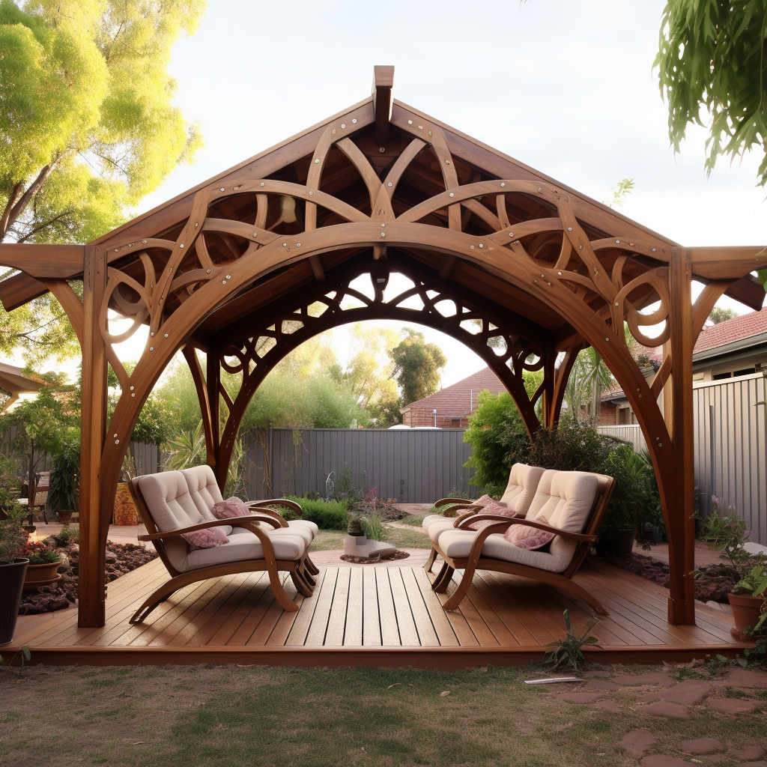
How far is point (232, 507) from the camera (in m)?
5.629
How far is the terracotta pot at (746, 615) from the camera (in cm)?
397.7
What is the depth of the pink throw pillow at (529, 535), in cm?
473.8
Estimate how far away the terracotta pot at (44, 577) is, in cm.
528.9
